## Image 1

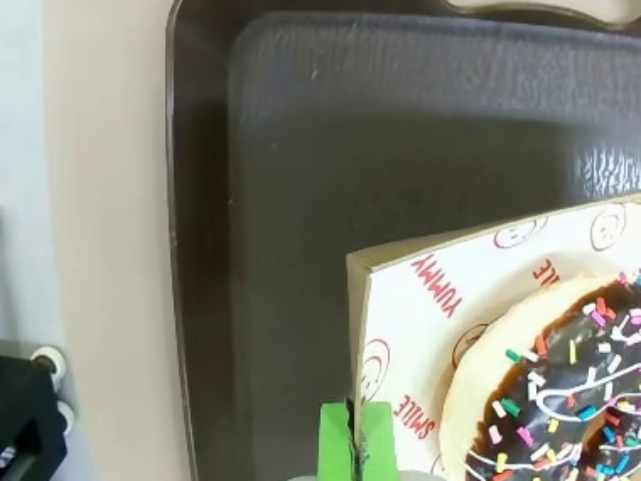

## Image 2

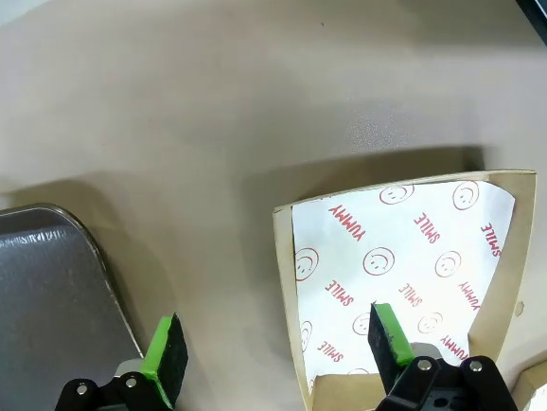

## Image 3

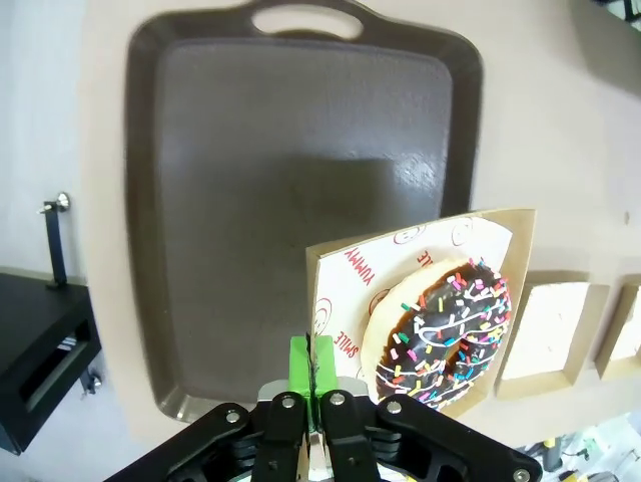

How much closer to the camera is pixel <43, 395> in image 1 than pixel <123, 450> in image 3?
9.9 inches
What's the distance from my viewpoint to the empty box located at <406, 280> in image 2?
about 7.3 inches
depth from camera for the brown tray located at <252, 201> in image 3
about 11.8 inches
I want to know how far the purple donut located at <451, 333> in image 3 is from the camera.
about 6.3 inches
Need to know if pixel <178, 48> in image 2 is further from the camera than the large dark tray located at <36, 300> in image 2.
no
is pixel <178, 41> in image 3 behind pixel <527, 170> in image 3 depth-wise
no
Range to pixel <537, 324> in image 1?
about 5.9 inches
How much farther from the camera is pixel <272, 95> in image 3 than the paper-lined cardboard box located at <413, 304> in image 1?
4.9 inches
